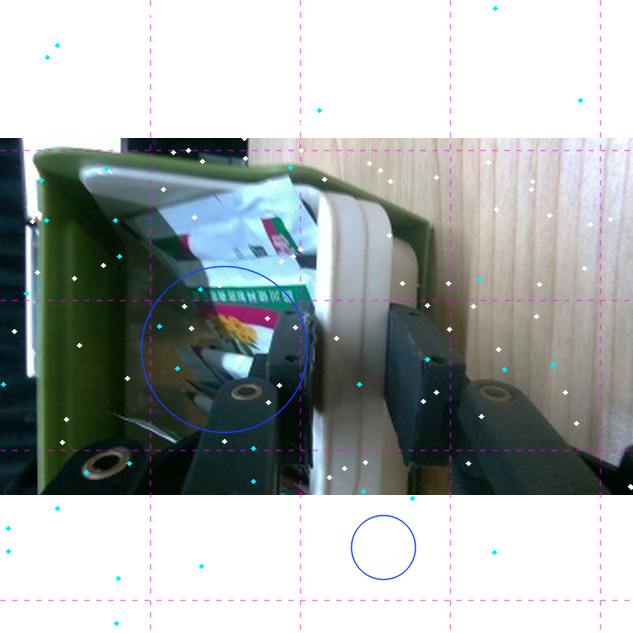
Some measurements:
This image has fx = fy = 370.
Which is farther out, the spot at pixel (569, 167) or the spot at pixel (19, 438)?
spot at pixel (19, 438)
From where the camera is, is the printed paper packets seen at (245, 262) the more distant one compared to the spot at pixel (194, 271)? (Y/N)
N
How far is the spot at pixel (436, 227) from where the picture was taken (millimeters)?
147
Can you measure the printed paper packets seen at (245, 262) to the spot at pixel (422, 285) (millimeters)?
73
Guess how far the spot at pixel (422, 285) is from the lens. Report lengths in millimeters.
148
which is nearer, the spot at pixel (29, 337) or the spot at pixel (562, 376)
spot at pixel (562, 376)
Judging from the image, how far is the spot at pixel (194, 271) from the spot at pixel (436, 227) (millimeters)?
94
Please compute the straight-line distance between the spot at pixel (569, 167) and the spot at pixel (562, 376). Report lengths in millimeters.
57
